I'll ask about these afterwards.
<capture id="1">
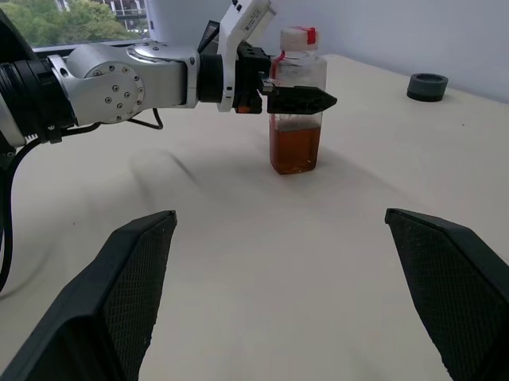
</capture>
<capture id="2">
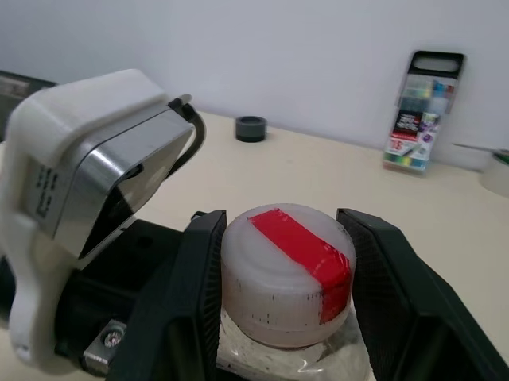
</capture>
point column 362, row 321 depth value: 8 cm
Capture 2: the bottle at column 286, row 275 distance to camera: 8 cm
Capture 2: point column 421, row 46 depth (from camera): 53 cm
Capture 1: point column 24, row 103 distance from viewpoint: 25 cm
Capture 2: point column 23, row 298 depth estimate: 10 cm
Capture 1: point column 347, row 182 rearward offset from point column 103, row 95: 9 cm
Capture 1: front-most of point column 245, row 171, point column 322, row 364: Point column 322, row 364
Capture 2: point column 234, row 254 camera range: 8 cm
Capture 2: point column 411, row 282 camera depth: 6 cm
